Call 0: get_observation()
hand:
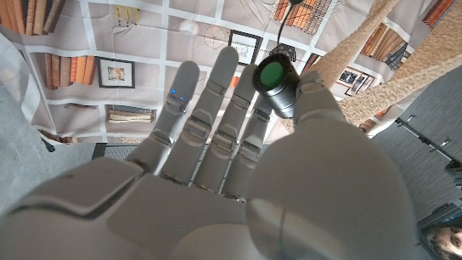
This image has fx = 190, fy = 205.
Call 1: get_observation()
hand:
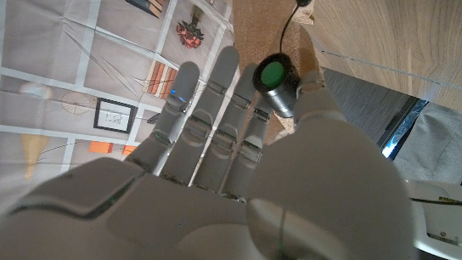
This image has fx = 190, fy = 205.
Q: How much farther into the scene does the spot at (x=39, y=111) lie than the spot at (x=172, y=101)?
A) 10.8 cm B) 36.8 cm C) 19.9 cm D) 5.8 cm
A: B
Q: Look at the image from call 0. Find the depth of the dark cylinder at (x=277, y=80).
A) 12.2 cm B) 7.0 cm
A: A
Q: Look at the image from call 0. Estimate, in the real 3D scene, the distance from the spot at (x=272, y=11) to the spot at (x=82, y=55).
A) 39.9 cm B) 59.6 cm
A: B
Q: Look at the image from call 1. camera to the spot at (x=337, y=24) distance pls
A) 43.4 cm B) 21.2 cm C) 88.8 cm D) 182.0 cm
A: A
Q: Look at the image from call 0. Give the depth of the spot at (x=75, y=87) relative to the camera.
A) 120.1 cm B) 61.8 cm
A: B
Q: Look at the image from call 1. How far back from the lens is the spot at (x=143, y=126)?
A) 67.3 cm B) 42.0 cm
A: A
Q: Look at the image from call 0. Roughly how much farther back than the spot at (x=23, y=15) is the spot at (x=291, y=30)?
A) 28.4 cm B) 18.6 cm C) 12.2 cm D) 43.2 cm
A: B
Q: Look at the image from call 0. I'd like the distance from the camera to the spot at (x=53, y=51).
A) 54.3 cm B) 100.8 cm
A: A
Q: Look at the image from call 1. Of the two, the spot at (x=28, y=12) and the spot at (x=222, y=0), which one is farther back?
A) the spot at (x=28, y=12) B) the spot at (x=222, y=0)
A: B
